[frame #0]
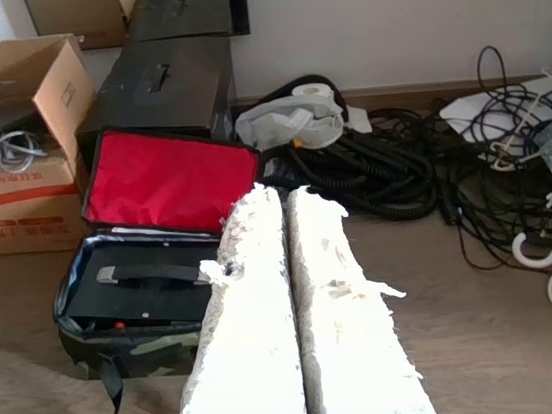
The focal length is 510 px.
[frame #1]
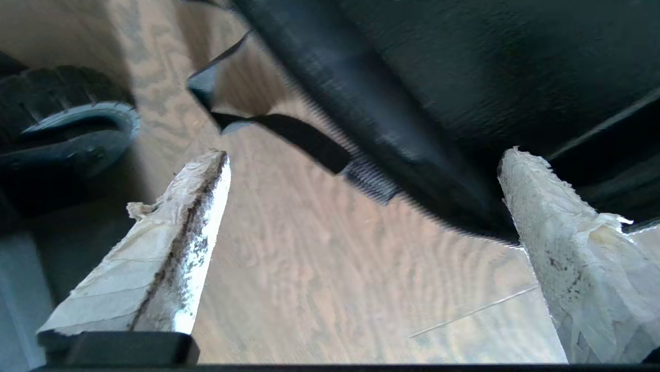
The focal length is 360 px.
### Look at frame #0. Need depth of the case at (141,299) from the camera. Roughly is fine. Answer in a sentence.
I'd estimate 30 inches.

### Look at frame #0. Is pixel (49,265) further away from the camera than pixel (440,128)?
no

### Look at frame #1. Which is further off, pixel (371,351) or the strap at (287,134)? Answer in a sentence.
It would be pixel (371,351).

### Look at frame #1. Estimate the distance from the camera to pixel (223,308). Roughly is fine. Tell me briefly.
Roughly 19 inches from the viewpoint.

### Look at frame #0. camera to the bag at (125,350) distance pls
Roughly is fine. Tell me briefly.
28 inches from the camera.

